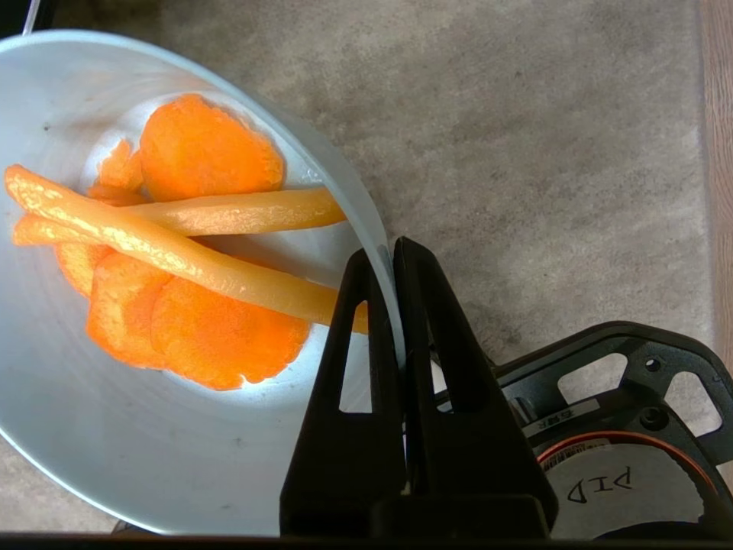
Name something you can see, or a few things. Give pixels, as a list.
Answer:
- scraps [181,251]
- dish [12,344]

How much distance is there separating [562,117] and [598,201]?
0.132m

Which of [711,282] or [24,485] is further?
[24,485]

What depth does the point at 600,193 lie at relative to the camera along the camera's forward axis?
70.3cm

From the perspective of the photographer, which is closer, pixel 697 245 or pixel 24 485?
pixel 697 245

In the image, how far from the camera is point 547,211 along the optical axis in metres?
0.717

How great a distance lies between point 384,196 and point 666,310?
1.515ft

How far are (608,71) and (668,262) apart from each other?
0.290 m

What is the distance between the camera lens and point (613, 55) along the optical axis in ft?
2.103

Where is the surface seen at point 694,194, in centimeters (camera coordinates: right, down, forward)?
(45.6, -11.2, 69.4)

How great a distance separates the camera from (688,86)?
2.127 feet

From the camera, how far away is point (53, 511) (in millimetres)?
1009

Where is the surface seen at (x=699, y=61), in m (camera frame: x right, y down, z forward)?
(0.426, -0.273, 0.637)

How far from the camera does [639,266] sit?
2.411 ft

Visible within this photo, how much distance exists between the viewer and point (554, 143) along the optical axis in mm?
684

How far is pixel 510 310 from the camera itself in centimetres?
77.5

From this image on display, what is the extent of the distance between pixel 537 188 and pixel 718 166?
243mm
